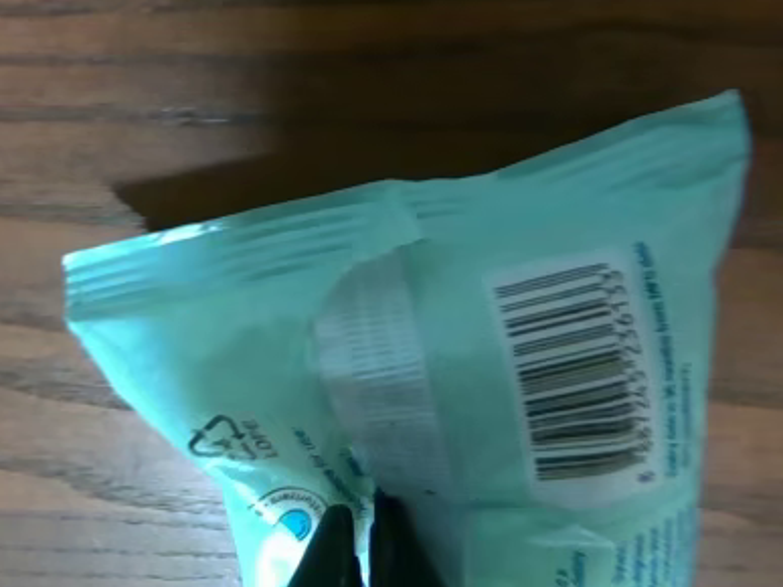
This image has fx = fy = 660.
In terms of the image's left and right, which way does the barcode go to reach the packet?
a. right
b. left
b. left
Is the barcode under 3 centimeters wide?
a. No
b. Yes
b. Yes
